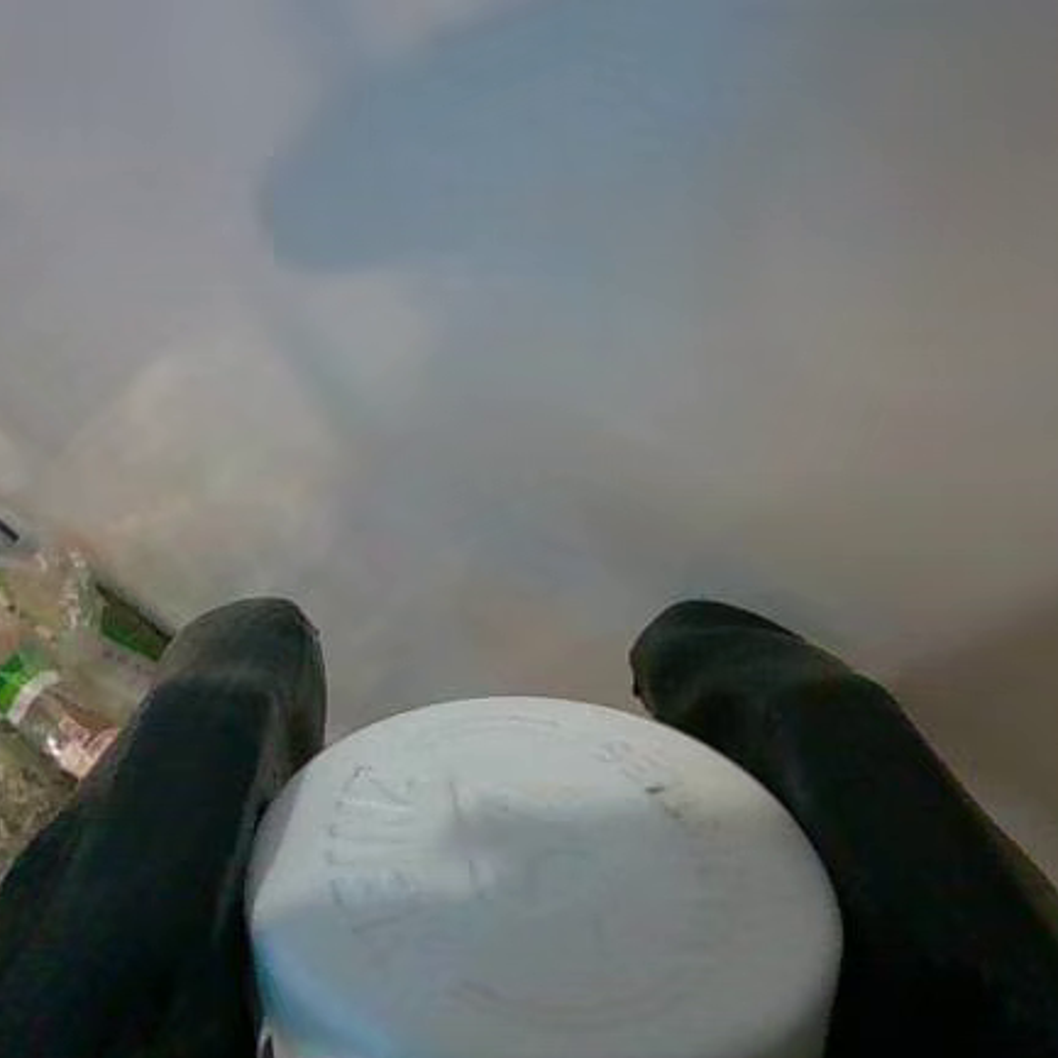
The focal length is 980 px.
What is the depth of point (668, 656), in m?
0.092
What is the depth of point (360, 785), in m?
0.068
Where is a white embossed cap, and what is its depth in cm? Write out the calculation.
Pixel: (546, 934)
Edge pixels: (252, 935), (839, 935)
Span in the image = 839 - 252 = 587 px
Actual span ≈ 3.6 cm
Depth = focal length · actual span / span in the image = 980 · 3.6 / 587 = 6.0 cm
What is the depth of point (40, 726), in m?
0.298
